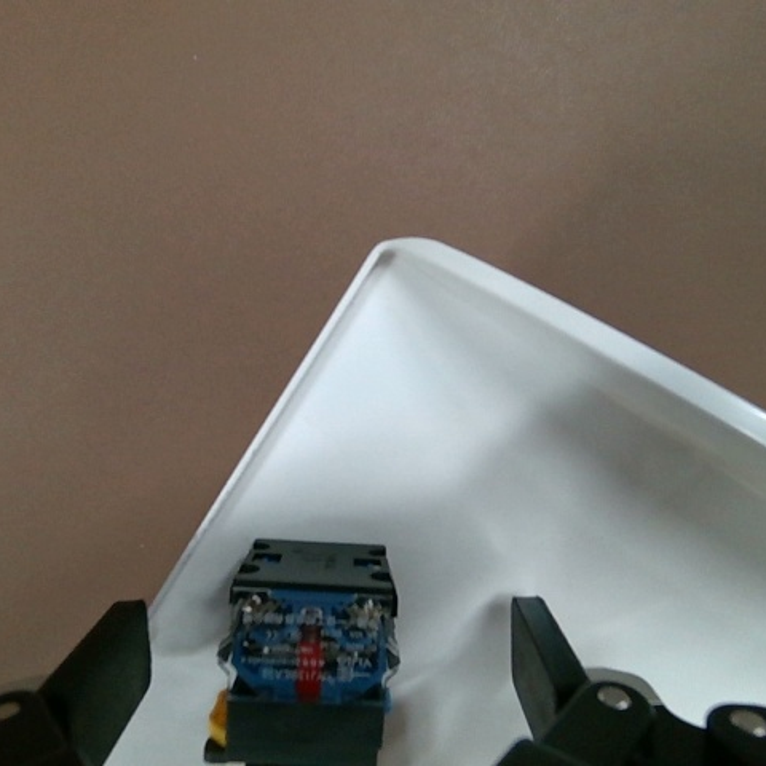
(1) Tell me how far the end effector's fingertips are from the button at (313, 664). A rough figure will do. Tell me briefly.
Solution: Around 0.04m, I'd say.
